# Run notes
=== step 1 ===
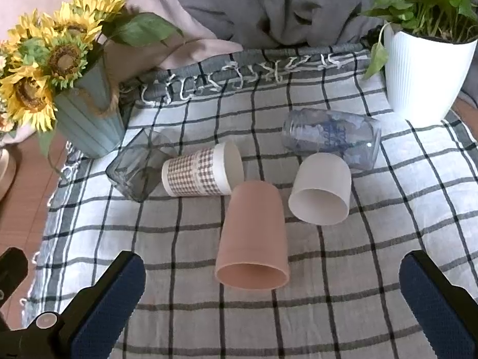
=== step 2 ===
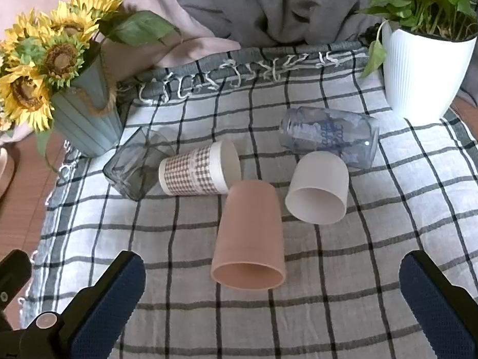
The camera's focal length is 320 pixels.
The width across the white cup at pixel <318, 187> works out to 63 millimetres.
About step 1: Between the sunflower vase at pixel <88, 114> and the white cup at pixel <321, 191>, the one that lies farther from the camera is the sunflower vase.
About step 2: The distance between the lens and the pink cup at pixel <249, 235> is 293 millimetres.
